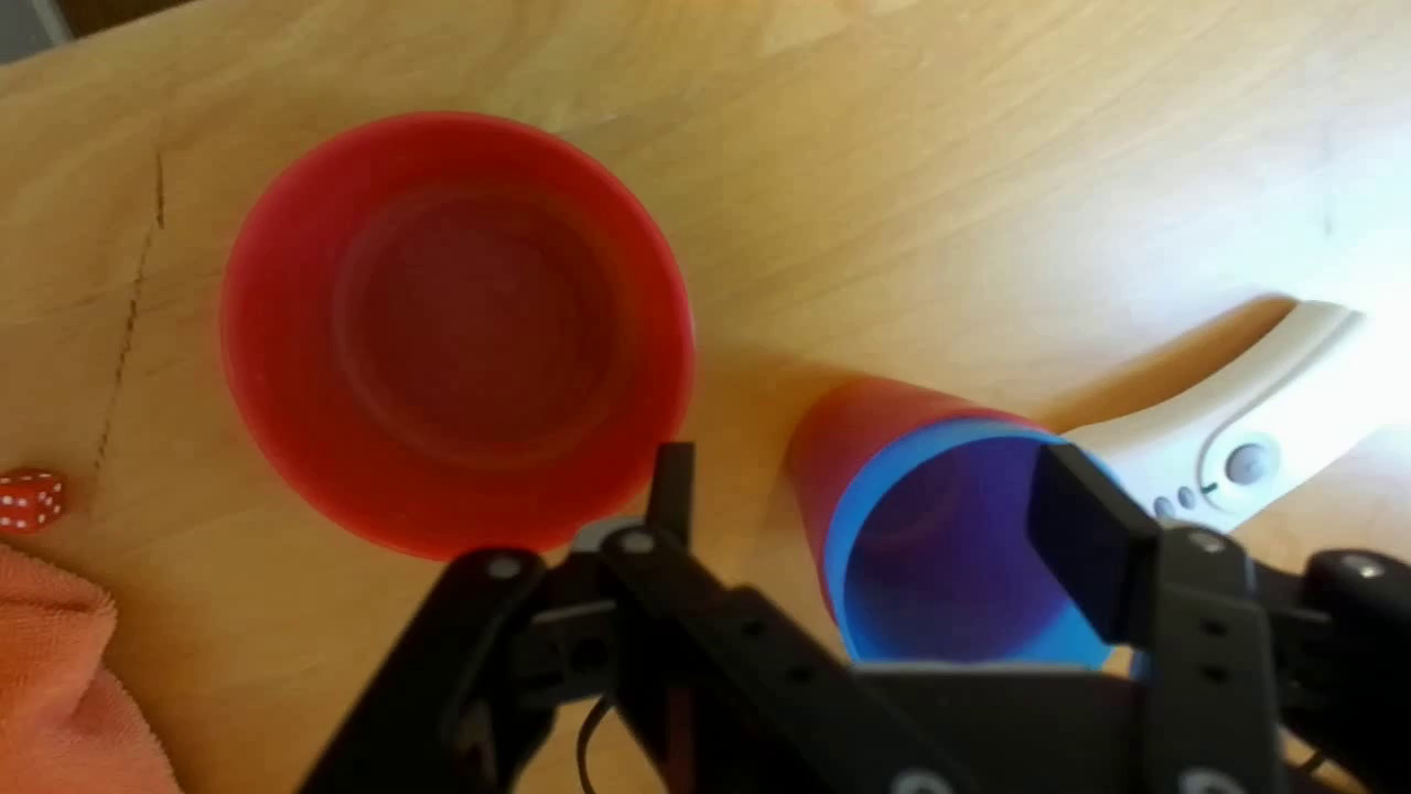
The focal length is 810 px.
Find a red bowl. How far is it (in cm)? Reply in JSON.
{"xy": [463, 320], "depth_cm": 25.6}
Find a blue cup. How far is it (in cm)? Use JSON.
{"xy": [959, 551], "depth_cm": 26.1}
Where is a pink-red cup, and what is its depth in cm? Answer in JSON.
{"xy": [832, 452], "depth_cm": 23.0}
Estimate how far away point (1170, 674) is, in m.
0.085
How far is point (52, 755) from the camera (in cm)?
24.1
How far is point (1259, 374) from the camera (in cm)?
27.4
